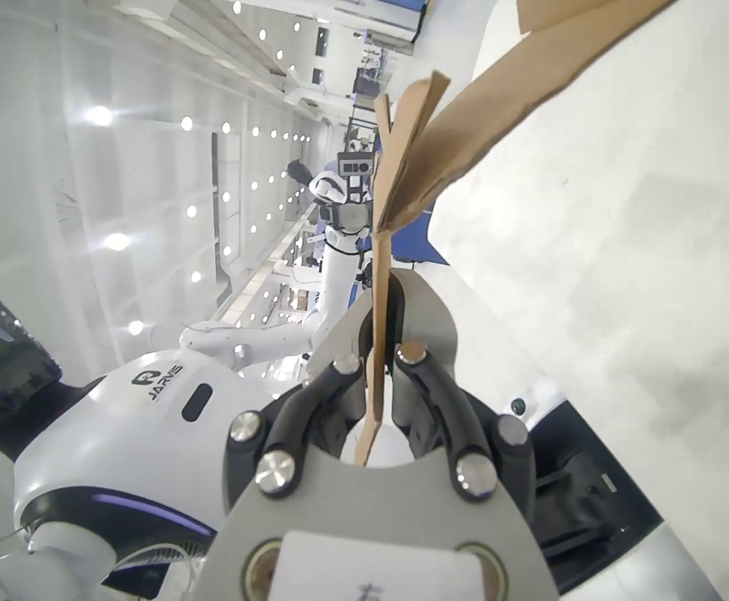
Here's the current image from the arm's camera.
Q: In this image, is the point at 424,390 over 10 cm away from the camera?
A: no
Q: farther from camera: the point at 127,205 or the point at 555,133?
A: point at 127,205
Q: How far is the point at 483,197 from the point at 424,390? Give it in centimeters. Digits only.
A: 53.7
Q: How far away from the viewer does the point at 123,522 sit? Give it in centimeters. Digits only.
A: 26.6
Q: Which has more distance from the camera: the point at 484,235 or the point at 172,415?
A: point at 484,235
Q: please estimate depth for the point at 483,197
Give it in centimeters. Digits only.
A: 53.1
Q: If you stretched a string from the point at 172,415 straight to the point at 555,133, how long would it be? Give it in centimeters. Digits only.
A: 64.5
